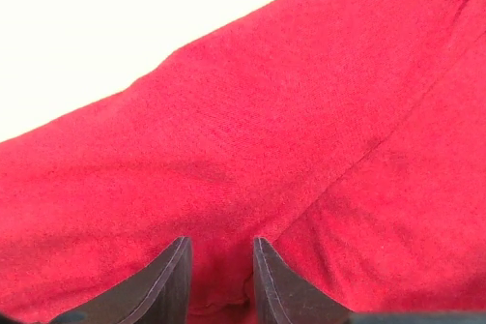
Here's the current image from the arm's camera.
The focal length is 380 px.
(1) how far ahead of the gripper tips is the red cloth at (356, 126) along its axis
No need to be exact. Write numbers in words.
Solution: Five centimetres
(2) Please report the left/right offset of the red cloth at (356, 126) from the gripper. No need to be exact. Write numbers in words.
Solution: Right six centimetres
